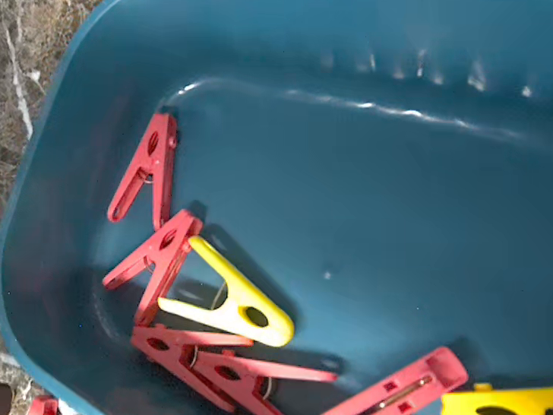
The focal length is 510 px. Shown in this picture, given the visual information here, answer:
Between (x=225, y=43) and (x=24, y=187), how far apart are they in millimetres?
111

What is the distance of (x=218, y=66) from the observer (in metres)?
0.26

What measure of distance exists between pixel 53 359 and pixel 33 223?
0.188ft

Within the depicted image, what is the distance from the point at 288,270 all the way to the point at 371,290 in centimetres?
3.3

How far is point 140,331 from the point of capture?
8.95 inches

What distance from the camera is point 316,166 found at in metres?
0.24

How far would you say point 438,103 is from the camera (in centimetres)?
23.4

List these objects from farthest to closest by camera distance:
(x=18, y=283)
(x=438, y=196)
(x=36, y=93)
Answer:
(x=36, y=93) → (x=438, y=196) → (x=18, y=283)

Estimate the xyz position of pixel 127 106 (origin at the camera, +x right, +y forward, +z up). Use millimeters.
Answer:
(-70, 239, 45)

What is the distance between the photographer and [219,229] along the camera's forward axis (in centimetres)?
24.3

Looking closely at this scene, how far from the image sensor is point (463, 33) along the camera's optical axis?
199 mm

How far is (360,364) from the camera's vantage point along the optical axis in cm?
21.8

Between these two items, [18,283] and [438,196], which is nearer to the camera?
[18,283]

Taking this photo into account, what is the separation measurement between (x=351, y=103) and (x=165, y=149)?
0.271 feet

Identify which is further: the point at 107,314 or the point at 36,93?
the point at 36,93

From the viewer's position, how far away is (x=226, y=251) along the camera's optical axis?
9.44 inches

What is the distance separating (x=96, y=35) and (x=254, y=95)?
79 millimetres

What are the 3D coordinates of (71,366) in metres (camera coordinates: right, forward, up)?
(-0.082, 0.192, -0.061)

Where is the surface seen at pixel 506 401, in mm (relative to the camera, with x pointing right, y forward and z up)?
(70, 196, -60)

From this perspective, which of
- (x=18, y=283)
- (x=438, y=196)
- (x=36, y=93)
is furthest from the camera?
(x=36, y=93)

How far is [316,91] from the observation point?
9.77 inches

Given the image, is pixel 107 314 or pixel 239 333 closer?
pixel 239 333

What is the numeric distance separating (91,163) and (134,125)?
3.1cm
